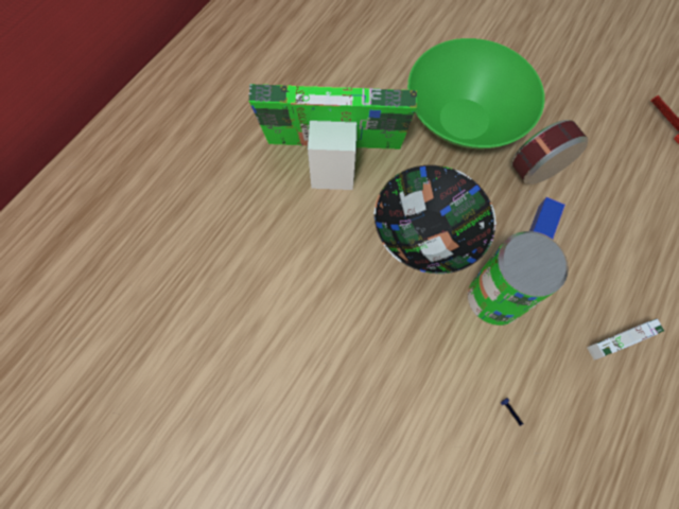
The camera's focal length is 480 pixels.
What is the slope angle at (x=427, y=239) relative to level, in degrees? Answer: ~0 deg.
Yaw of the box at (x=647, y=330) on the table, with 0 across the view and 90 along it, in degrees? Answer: ~21 deg.
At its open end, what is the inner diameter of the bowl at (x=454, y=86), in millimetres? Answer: ~167 millimetres.
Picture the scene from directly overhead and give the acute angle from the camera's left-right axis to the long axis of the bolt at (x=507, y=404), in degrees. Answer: ~58 deg.
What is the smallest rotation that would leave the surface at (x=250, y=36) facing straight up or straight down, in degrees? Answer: ~0 deg.
